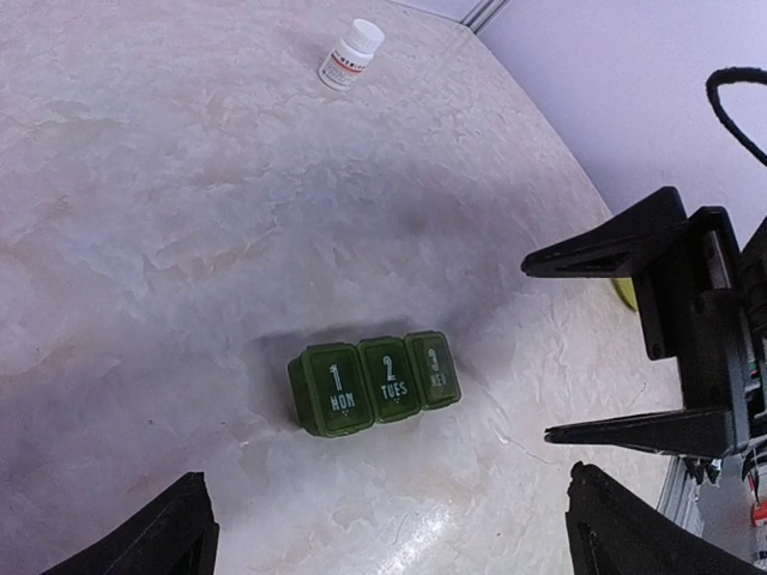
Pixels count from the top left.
Relative to the jaws, the side-to-side position of the small white bottle at pixel (350, 56) is 0.027 m left.
The photo places the small white bottle at pixel (350, 56) at a depth of 0.300 m.
